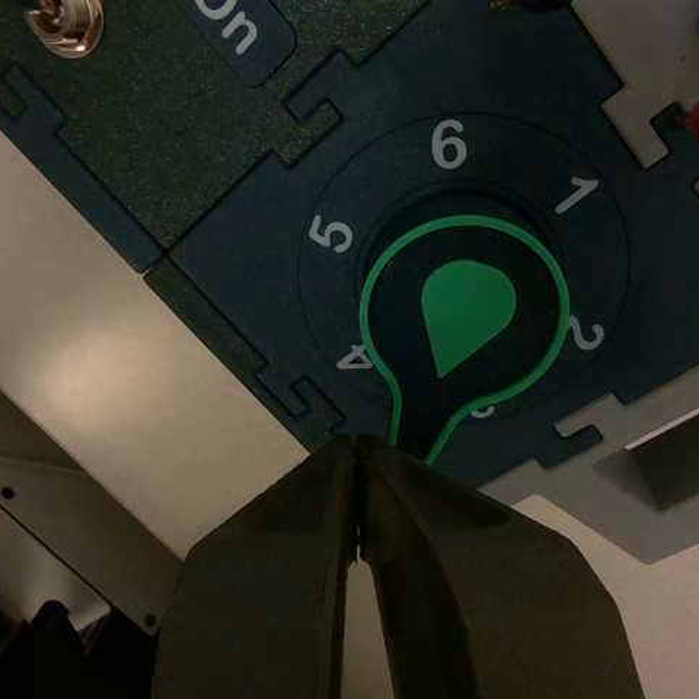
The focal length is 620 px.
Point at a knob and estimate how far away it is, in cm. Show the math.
Position in the image: (465, 313)
Endpoints: (380, 372), (549, 250)
Apparent size = √((549 - 380)² + (372 - 250)²) = 208 px
True size ≈ 4.1 cm
Distance from the camera = focal length × true size / apparent size = 620 × 4.1 / 208 = 12.2 cm
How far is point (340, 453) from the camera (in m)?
0.117
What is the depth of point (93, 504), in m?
0.495
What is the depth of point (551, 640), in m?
0.069
